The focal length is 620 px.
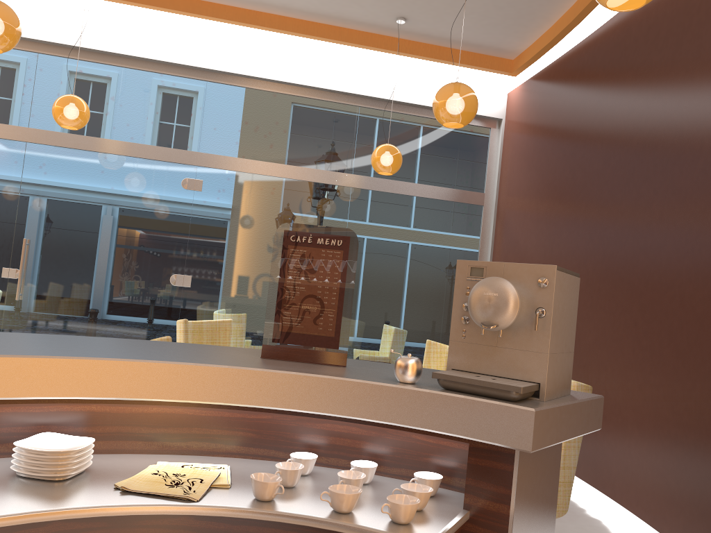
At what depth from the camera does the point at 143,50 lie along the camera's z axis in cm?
622

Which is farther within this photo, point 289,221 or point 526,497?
point 289,221

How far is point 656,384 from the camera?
388cm

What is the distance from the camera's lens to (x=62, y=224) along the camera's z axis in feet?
20.0

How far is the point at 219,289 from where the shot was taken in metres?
6.39

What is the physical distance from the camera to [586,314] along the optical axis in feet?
16.1

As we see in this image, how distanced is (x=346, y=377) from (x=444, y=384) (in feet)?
0.83

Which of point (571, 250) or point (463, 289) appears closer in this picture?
point (463, 289)

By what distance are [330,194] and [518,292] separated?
5234mm

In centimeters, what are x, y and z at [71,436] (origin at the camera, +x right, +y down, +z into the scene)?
(-71, 42, 154)

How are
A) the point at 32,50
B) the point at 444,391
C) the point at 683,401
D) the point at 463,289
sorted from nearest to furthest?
the point at 444,391 < the point at 463,289 < the point at 683,401 < the point at 32,50

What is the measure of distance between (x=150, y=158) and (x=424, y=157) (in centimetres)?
293

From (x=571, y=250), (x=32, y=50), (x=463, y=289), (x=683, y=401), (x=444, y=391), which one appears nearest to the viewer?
(x=444, y=391)

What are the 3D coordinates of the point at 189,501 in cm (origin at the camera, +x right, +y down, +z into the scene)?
(-37, 52, 137)

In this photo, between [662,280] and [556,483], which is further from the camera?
[662,280]

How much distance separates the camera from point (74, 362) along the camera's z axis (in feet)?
4.78

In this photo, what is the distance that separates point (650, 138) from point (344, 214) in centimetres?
326

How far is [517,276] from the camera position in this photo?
159 centimetres

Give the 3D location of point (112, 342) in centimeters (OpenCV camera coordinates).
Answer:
(-73, 23, 184)

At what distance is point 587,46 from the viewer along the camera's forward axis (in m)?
5.40

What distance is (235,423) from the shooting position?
1.75 meters

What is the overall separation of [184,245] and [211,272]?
1.28 ft

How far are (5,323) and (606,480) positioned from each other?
18.1ft
